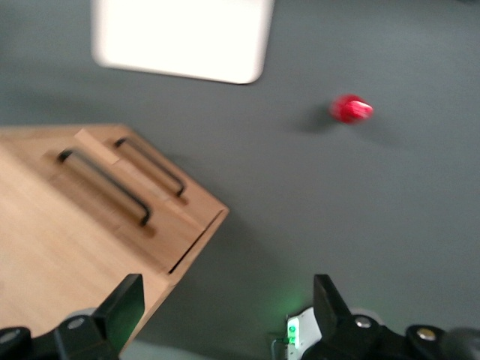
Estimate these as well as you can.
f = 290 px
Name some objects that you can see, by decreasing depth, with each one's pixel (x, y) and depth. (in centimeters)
1. white rectangular tray: [223, 40], 61.6 cm
2. red ball: [350, 109], 50.6 cm
3. wooden drawer cabinet: [83, 209], 39.1 cm

